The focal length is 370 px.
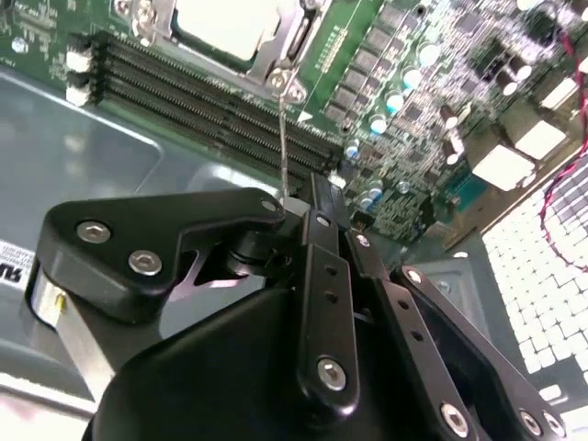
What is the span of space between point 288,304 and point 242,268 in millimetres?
29

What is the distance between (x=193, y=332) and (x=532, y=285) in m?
0.143

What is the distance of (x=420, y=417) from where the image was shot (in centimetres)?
6.3

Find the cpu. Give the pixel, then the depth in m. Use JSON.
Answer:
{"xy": [225, 22], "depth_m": 0.166}

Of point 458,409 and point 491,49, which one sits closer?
point 458,409

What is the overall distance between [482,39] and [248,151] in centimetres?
13.2

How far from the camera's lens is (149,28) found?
0.177 m

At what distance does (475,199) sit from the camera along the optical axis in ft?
0.668

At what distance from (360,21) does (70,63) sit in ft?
0.470

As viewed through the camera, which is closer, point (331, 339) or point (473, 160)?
point (331, 339)

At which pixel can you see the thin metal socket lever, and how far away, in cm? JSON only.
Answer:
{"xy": [283, 138], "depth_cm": 20.4}

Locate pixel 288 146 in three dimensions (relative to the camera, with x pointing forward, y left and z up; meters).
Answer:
(0.213, 0.002, 0.042)

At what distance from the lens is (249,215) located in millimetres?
102

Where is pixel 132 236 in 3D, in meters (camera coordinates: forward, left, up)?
(0.075, 0.033, -0.004)

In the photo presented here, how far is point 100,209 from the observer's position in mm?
77

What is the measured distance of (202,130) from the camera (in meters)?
0.214

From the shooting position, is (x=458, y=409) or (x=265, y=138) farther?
(x=265, y=138)

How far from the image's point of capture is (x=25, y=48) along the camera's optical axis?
0.196m

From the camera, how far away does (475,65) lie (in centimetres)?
17.0
